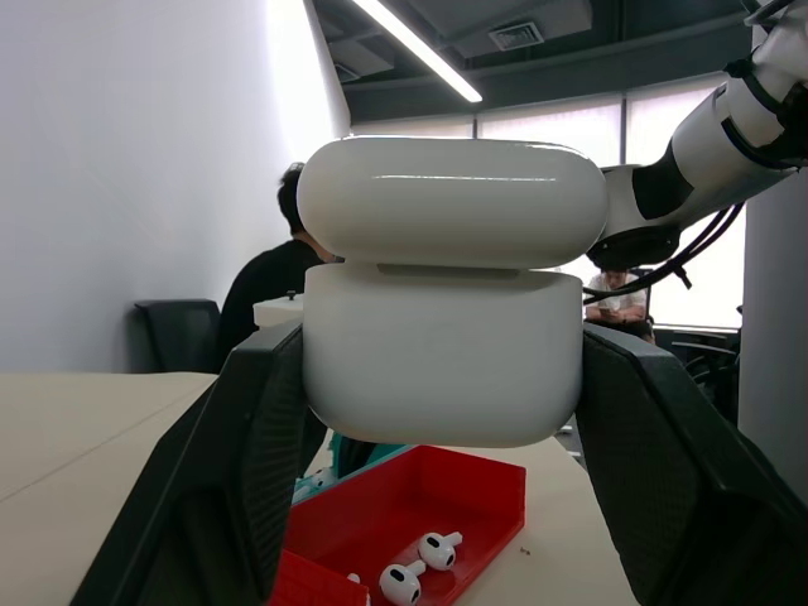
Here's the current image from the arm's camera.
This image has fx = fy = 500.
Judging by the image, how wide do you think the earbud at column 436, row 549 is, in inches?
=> It measures about 0.7 inches.
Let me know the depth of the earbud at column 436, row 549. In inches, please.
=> 9.9 inches.
